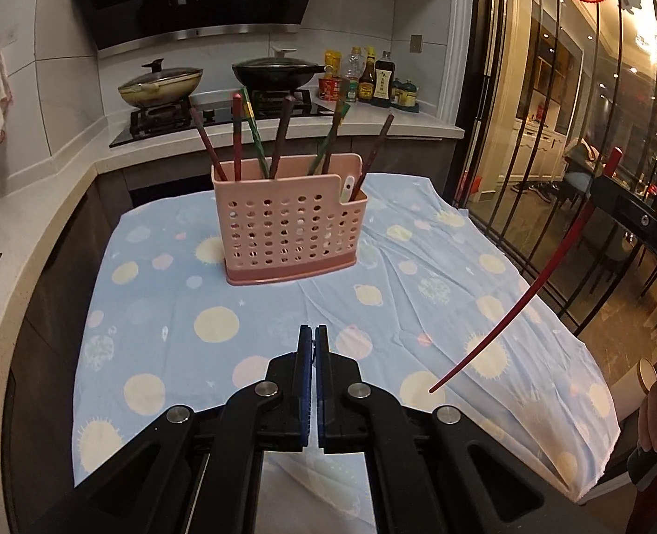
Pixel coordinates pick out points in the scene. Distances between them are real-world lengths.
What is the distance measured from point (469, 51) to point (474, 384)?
1199 mm

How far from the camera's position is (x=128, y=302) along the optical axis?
30.8cm

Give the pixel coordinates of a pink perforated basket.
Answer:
[290,231]

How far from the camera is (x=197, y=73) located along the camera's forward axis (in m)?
0.731

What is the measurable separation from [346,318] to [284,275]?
0.100m

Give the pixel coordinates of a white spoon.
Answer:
(348,189)

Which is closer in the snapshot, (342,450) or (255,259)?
(342,450)

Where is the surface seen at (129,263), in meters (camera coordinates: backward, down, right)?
(-0.359, -0.003, -0.302)

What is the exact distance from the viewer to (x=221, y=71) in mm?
980

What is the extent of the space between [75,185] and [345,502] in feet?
2.475

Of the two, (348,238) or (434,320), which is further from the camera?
(348,238)

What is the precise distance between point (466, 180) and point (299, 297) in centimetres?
107.7

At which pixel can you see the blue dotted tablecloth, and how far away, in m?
(164, 310), 0.311 m

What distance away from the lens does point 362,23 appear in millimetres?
1040

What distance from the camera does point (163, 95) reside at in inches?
26.76

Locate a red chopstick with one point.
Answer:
[522,300]

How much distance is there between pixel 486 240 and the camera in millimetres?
504

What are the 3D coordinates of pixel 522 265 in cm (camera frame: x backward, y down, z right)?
(-97.2, -0.1, 79.2)

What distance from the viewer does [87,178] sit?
0.505 meters

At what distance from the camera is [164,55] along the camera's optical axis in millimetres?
813

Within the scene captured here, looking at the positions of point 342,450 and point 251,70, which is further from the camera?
point 251,70
